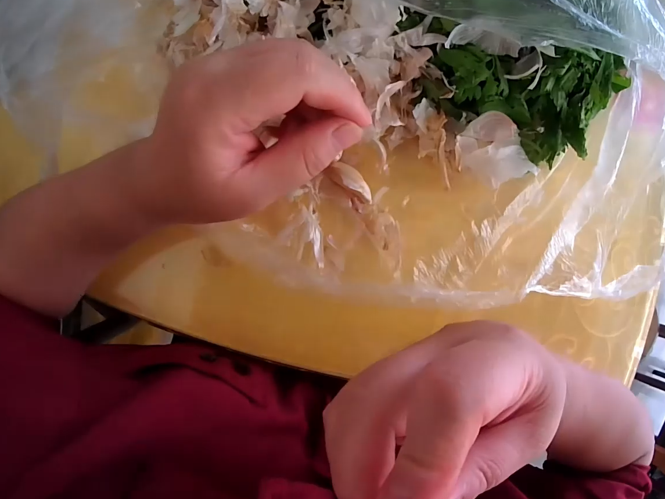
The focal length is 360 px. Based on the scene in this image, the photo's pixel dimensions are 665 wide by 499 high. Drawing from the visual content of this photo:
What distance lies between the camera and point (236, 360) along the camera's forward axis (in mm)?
225

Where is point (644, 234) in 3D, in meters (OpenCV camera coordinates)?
(0.292, -0.015, 0.242)

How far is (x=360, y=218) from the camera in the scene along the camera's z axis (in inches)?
9.00

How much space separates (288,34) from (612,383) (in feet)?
1.001

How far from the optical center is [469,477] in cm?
8.9

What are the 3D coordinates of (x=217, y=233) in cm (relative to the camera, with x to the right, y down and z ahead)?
(-7.7, -1.1, 22.9)

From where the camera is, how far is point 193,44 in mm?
189

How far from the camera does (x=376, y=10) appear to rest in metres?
0.165

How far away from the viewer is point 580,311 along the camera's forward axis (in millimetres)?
246

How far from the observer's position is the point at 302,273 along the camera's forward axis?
229 mm

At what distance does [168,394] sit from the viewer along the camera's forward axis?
0.162 meters

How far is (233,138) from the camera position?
0.419 ft

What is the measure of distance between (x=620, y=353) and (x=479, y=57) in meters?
0.299

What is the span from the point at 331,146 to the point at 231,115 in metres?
0.045

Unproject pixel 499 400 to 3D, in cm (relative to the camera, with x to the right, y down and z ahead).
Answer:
(4.4, 4.1, 8.2)
